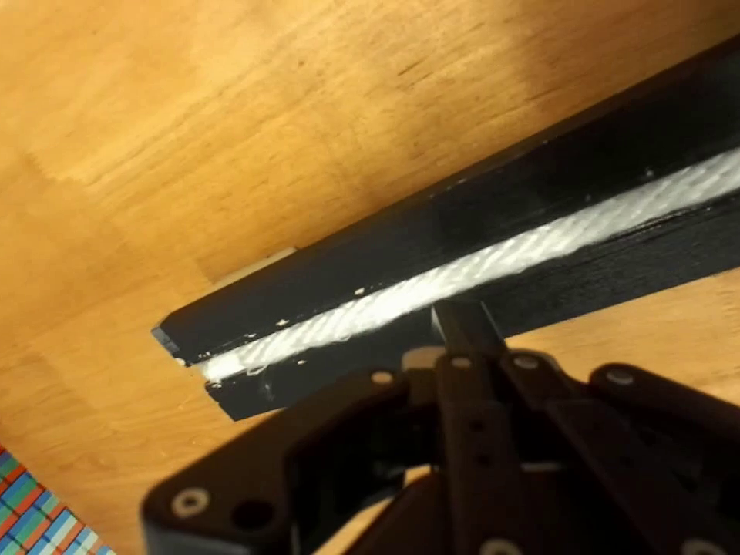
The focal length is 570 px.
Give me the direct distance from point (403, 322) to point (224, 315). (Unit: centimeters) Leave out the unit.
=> 8.5
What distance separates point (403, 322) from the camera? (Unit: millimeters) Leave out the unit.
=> 233
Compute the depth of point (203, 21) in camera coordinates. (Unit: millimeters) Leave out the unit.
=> 248
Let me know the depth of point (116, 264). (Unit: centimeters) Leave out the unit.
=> 34.5
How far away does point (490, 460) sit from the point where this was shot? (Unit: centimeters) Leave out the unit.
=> 8.9
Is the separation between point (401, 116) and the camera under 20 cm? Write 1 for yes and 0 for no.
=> 0
